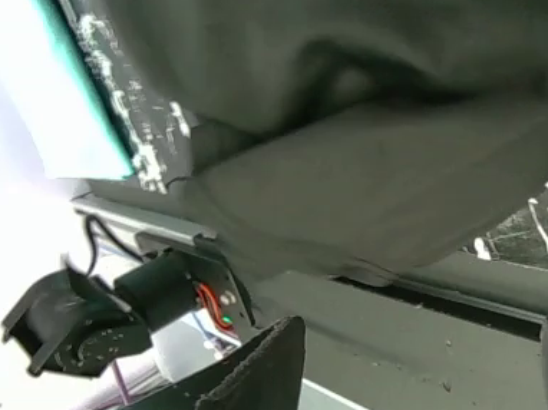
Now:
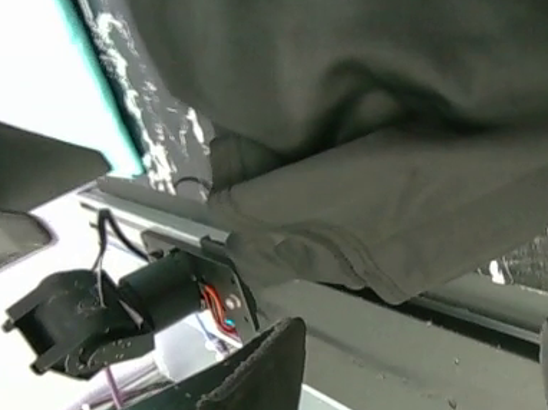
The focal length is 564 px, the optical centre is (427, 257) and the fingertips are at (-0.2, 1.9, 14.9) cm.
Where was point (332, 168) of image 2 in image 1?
[307, 147]
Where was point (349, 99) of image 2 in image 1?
[322, 78]
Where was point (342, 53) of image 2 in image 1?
[313, 32]
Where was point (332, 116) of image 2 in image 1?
[306, 96]
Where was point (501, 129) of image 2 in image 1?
[474, 98]
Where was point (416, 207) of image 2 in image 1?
[396, 185]
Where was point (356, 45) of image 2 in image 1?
[326, 22]
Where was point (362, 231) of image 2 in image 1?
[344, 214]
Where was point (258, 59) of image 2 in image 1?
[232, 43]
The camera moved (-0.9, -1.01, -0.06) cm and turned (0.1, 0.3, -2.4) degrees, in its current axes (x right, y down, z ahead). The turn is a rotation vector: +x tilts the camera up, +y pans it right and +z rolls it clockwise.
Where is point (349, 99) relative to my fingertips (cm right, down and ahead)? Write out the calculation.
In image 1: (322, 78)
Lens distortion: small
Corrected for the turn = (322, 78) rotated by (-0.1, -0.3, 2.4) degrees = (327, 75)
Shift in y = 75 - 99 = -24 px
Pixels from centre = 75 - 257 = -182 px
Depth = (focal length * move down - pixels from centre * move ahead) / shift = (564 * (-1.01) - (-182) * (-0.06)) / (-24) = (-569.64 - 10.92) / (-24) = -580.56 / (-24) = 24.2 cm
Right of the camera = (x - centre x) * depth / focal length = (349 - 427) * 24.2 / 564 = -3.3 cm
Down from the camera = (y - centre y) * depth / focal length = (99 - 257) * 24.2 / 564 = -6.8 cm
Offset = (right, down, depth) - fingertips = (-3.3, -6.8, 24.2) - (-0.2, 1.9, 14.9) = (-3.1, -8.7, 9.3) cm
If I closed now, would that point be between the fingertips? no
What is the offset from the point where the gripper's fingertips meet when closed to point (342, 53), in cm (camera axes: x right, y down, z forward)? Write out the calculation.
In image 1: (313, 32)
Lens distortion: small
Corrected for the turn = (313, 32) rotated by (-0.1, -0.3, 2.4) degrees = (320, 28)
Shift in y = 28 - 53 = -25 px
Pixels from centre = 28 - 257 = -229 px
Depth = (focal length * move down - pixels from centre * move ahead) / shift = (564 * (-1.01) - (-229) * (-0.06)) / (-25) = (-569.64 - 13.74) / (-25) = -583.38 / (-25) = 23.3 cm
Right of the camera = (x - centre x) * depth / focal length = (342 - 427) * 23.3 / 564 = -3.5 cm
Down from the camera = (y - centre y) * depth / focal length = (53 - 257) * 23.3 / 564 = -8.4 cm
Offset = (right, down, depth) - fingertips = (-3.5, -8.4, 23.3) - (-0.2, 1.9, 14.9) = (-3.3, -10.3, 8.4) cm
If I closed now, would that point be between the fingertips? no
